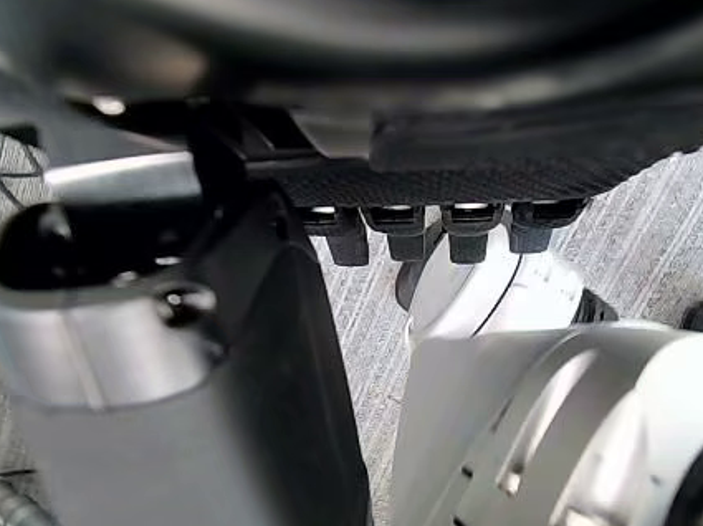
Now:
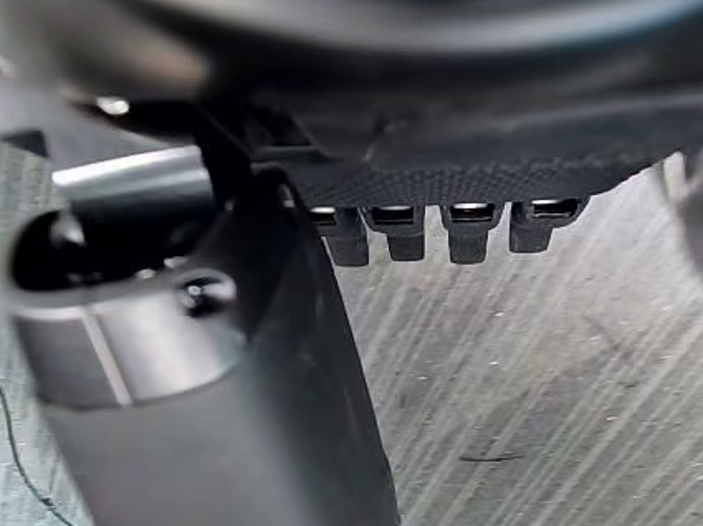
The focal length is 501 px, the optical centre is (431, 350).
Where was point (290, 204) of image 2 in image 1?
on the gripper
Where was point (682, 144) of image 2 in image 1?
on the gripper
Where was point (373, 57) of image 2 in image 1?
on the gripper
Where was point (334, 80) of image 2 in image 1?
on the gripper
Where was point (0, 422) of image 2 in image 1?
out of view
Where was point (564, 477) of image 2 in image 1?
out of view
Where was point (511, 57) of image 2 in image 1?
on the gripper
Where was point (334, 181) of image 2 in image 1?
on the gripper
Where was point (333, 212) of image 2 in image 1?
on the gripper
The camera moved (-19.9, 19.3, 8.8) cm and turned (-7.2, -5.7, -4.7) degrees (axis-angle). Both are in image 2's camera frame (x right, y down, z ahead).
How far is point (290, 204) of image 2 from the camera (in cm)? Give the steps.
Same point in image 1: it moves with the camera, so can't triangulate
Estimated depth ≈ 6.6 cm
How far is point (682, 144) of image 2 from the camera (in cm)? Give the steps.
Same point in image 1: it moves with the camera, so can't triangulate
Estimated depth ≈ 5.9 cm
